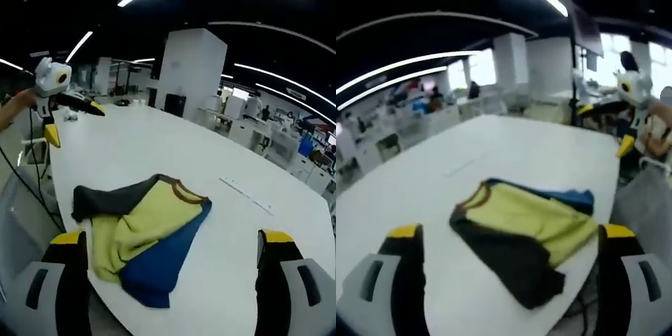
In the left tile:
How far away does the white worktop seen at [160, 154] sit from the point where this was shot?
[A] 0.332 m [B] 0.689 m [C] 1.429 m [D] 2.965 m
B
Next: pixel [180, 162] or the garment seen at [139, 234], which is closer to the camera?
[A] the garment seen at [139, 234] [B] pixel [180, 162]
A
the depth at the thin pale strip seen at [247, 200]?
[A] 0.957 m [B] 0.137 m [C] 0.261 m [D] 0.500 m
D
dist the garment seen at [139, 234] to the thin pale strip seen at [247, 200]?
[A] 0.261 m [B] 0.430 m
B
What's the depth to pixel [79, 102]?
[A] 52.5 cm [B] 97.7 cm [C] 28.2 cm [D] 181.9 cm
C
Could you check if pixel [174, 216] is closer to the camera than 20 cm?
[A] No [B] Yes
A
